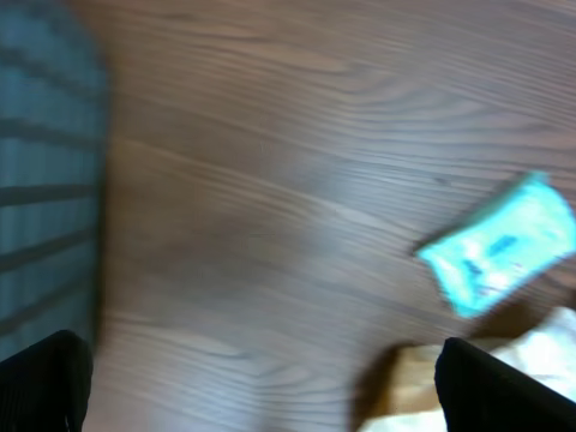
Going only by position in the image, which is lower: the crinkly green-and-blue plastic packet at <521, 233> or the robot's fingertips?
the robot's fingertips

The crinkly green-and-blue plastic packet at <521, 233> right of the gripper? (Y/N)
Y

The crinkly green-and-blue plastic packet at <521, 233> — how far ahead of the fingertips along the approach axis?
0.217 meters

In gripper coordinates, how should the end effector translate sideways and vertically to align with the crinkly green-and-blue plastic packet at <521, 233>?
right: 0.221 meters, then down: 0.084 meters

